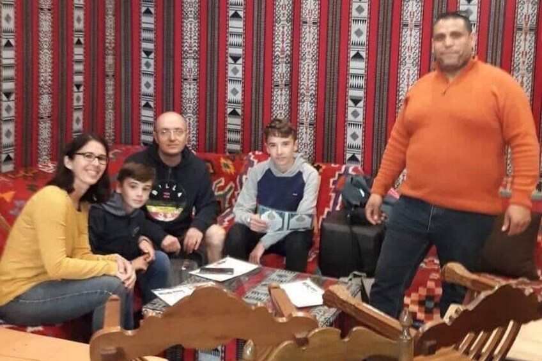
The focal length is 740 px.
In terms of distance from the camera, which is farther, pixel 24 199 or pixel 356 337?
pixel 24 199

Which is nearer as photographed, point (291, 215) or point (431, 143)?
point (431, 143)

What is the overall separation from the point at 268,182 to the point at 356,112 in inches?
30.7

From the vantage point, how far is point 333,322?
282cm

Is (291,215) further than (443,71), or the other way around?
(291,215)

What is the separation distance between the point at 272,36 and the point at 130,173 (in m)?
1.53

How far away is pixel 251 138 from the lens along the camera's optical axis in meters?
4.54

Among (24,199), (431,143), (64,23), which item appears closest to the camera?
(431,143)

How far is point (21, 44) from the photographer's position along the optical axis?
383 centimetres

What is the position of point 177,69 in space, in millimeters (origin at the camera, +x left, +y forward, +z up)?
(581, 4613, 690)

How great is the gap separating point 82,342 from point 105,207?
0.58 meters

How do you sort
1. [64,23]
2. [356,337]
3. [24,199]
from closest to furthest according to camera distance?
[356,337], [24,199], [64,23]

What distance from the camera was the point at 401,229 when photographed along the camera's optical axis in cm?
280

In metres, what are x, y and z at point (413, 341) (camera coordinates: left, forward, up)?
(-0.28, 1.47, -0.32)

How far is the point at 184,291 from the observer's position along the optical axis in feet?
9.25

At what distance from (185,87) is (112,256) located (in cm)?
183

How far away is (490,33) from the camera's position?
400cm

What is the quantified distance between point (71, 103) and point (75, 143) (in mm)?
1438

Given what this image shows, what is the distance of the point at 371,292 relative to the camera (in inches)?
116

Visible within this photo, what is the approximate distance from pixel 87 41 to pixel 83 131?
0.53 metres

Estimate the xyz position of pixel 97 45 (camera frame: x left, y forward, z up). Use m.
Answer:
(1.05, 4.49, 0.82)

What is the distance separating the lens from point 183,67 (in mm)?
4602

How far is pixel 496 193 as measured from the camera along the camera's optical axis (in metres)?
2.70
